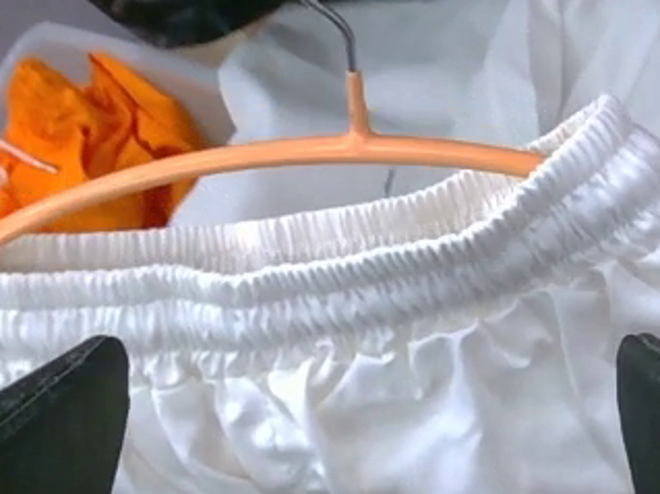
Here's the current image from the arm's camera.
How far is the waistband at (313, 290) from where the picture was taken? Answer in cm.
25.2 cm.
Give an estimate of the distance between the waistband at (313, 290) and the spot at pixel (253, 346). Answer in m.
0.028 m.
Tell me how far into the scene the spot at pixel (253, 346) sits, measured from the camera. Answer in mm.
266 mm.
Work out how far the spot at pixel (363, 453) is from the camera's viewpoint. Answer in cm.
26.6 cm.
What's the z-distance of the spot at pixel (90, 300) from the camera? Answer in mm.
277 mm.
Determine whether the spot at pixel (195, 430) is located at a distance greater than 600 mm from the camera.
No.
